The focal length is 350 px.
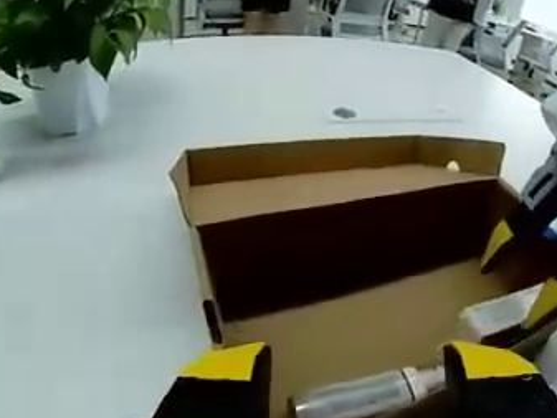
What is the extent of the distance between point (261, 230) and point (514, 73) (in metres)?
4.653

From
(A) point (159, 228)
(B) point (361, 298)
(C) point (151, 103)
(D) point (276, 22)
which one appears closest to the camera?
(B) point (361, 298)

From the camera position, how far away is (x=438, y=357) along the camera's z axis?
0.245 meters

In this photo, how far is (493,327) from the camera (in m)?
0.203

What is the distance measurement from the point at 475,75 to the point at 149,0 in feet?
3.063

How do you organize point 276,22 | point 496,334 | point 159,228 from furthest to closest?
point 276,22
point 159,228
point 496,334

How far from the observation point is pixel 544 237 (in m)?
0.246

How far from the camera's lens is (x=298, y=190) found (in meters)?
0.318

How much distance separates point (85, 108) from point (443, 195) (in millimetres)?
537

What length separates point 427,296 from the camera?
0.968 ft

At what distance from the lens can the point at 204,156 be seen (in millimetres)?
375

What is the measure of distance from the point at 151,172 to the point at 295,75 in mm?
433

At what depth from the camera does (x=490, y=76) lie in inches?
36.25

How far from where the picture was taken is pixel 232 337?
0.876ft

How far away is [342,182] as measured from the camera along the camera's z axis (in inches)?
13.24

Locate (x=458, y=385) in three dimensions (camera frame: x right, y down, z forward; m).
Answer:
(0.047, 0.050, 0.078)

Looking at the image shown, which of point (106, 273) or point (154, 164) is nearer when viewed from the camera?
point (106, 273)

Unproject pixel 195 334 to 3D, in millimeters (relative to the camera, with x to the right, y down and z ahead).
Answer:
(-72, 102, 271)

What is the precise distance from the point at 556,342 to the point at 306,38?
41.12 inches

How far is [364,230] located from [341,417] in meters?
0.153

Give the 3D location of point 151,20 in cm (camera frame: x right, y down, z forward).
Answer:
(-23.0, -30.2, 49.6)

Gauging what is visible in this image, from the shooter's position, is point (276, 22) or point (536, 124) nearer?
point (536, 124)

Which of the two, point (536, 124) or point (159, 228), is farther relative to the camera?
point (536, 124)
